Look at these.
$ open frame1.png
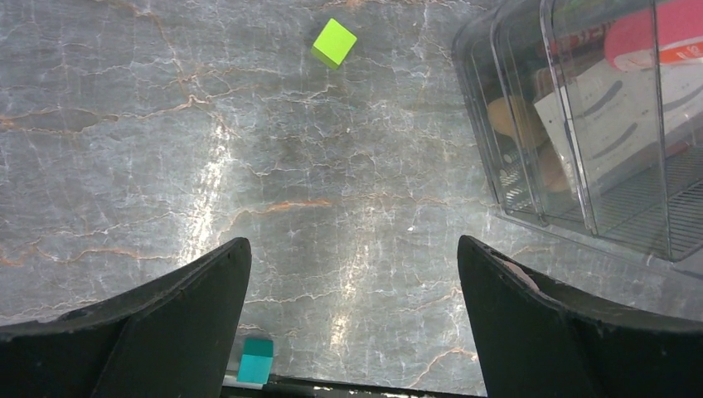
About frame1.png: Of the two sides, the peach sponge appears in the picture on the right.
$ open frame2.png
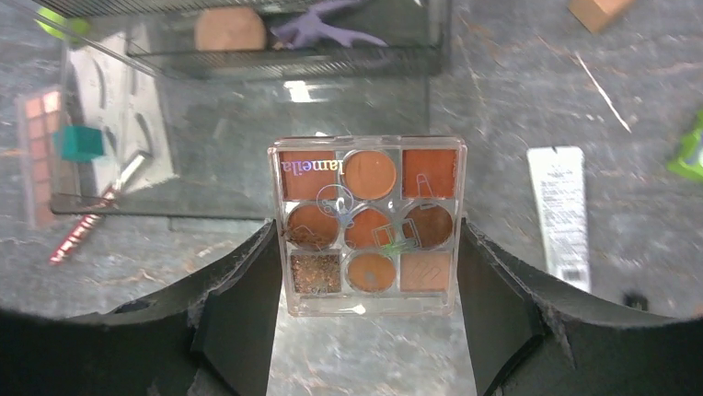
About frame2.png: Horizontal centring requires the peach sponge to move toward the right.
